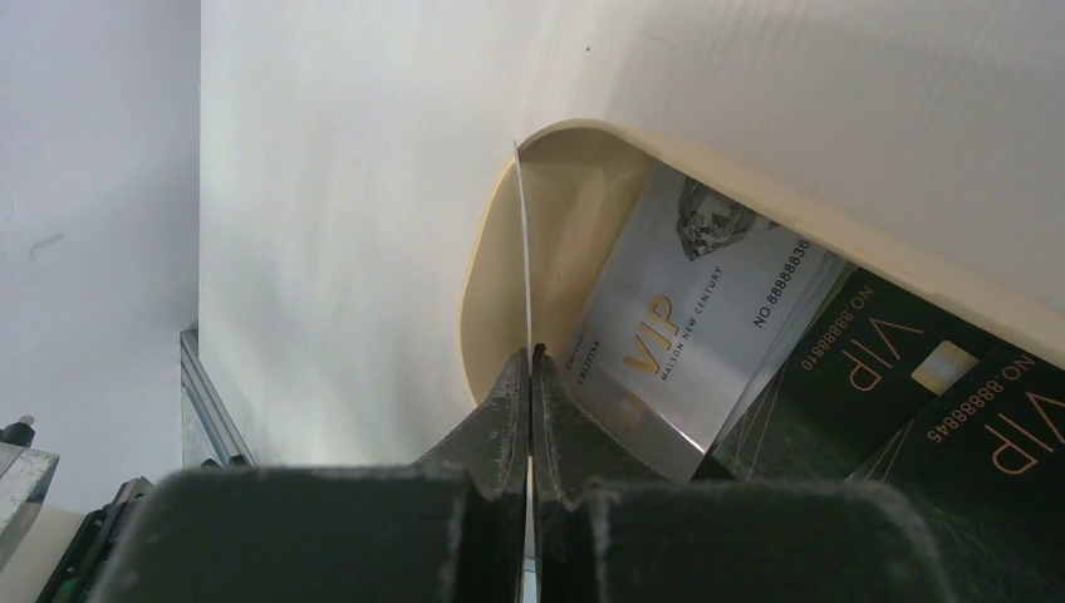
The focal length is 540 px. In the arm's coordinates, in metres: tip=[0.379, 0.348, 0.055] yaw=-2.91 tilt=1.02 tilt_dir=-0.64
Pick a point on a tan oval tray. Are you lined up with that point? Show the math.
Tan oval tray: at (484, 289)
Where the gripper would land if it went straight down: (618, 338)
Gap right in the picture ≈ -0.030 m
Gap up in the picture ≈ 0.016 m
Picture right, in the arm's axes = (cos(yaw), sin(yaw)) = (cos(-2.91), sin(-2.91)) = (-0.973, -0.230)
Picture up, in the arm's axes = (-sin(yaw), cos(yaw)) = (0.230, -0.973)
Move = gap right × picture right + gap up × picture up = -0.030 × (-0.973, -0.230) + 0.016 × (0.230, -0.973) = (0.033, -0.009) m
Target = tip + move = (0.379, 0.348) + (0.033, -0.009) = (0.412, 0.339) m
Distance to move = √(0.033² + (-0.009)²) = 0.034 m
Lined up (within 0.02 m)? 0.034 ≥ 0.02, so no
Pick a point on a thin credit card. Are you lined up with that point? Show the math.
Thin credit card: at (525, 251)
Where the gripper would land if it went straight down: (618, 338)
Gap right in the picture ≈ -0.021 m
Gap up in the picture ≈ 0.028 m
Picture right, in the arm's axes = (cos(yaw), sin(yaw)) = (cos(-2.91), sin(-2.91)) = (-0.973, -0.230)
Picture up, in the arm's axes = (-sin(yaw), cos(yaw)) = (0.230, -0.973)
Move = gap right × picture right + gap up × picture up = -0.021 × (-0.973, -0.230) + 0.028 × (0.230, -0.973) = (0.027, -0.022) m
Target = tip + move = (0.379, 0.348) + (0.027, -0.022) = (0.406, 0.326) m
Distance to move = √(0.027² + (-0.022)²) = 0.035 m
Lined up (within 0.02 m)? 0.035 ≥ 0.02, so no
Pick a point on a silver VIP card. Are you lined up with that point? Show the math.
Silver VIP card: at (703, 302)
Where the gripper would land if it went straight down: (618, 338)
Gap right in the picture ≈ 0.029 m
Gap up in the picture ≈ 0.016 m
Picture right, in the arm's axes = (cos(yaw), sin(yaw)) = (cos(-2.91), sin(-2.91)) = (-0.973, -0.230)
Picture up, in the arm's axes = (-sin(yaw), cos(yaw)) = (0.230, -0.973)
Move = gap right × picture right + gap up × picture up = 0.029 × (-0.973, -0.230) + 0.016 × (0.230, -0.973) = (-0.025, -0.022) m
Target = tip + move = (0.379, 0.348) + (-0.025, -0.022) = (0.354, 0.326) m
Distance to move = √((-0.025)² + (-0.022)²) = 0.033 m
Lined up (within 0.02 m)? 0.033 ≥ 0.02, so no
